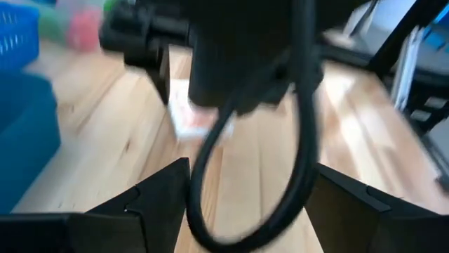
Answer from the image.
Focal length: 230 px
Operator: How far is the blue bin @ <30, 140> in front of your fingers, counting only the gripper's forward direction?
A. 6.3 centimeters B. 18.6 centimeters C. 31.9 centimeters D. 10.8 centimeters
Robot: A.
Operator: sideways move needed to align with the blue bin @ <30, 140>?
A. right by 16.1 centimeters B. left by 16.1 centimeters
Robot: B.
